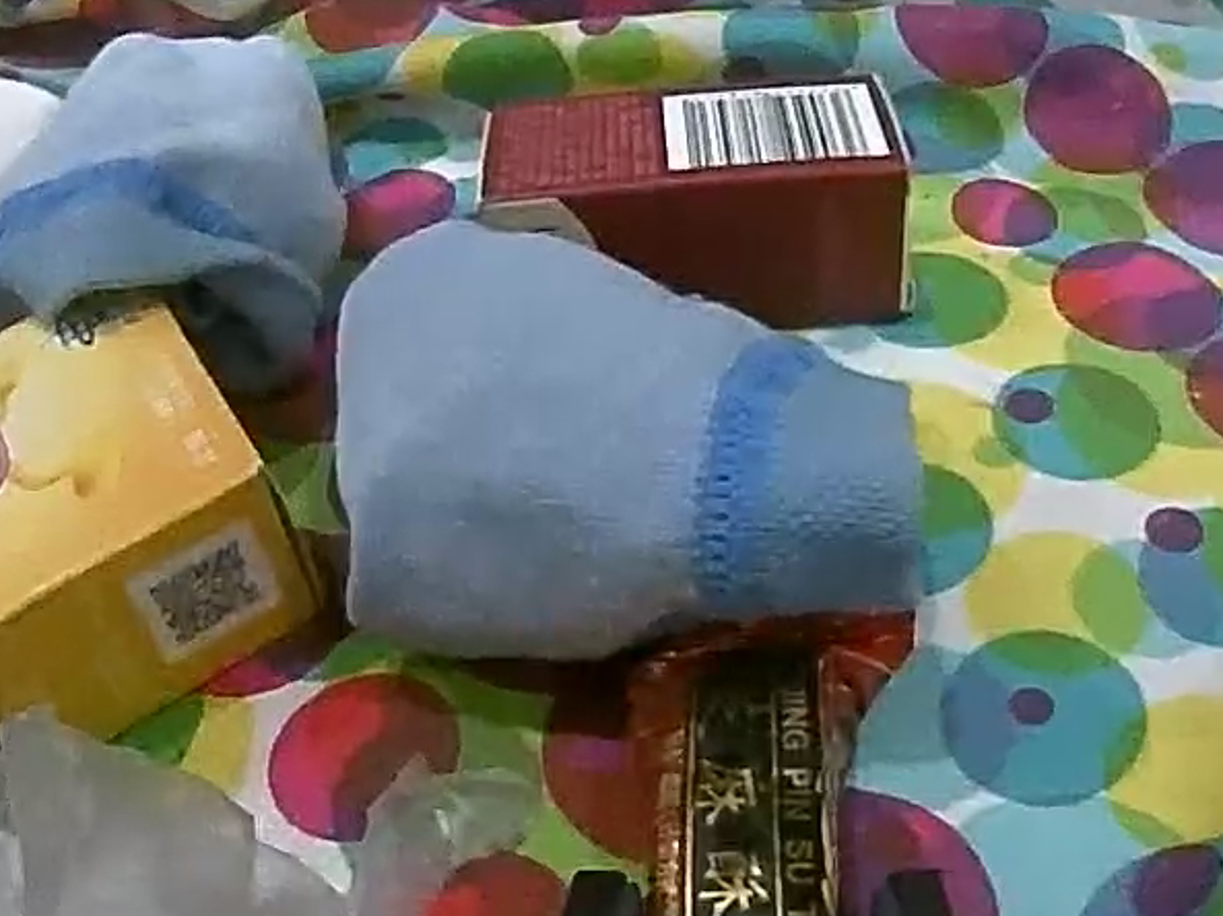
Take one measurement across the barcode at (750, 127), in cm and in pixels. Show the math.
Physical span ≈ 3.2 cm
Endpoints: (666, 133), (882, 118)
Span in pixels = sqrt((882 - 666)^2 + (133 - 118)^2) = 217 px
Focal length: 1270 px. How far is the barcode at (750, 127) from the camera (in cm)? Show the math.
Distance from the camera = focal length * physical span / span in pixels = 1270 * 3.2 / 217 = 18.7 cm
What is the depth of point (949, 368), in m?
0.186
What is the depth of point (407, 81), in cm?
22.2
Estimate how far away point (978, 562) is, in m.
0.162
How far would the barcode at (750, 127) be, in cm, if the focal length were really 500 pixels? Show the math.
Distance from the camera = focal length * physical span / span in pixels = 500 * 3.2 / 217 = 7.4 cm
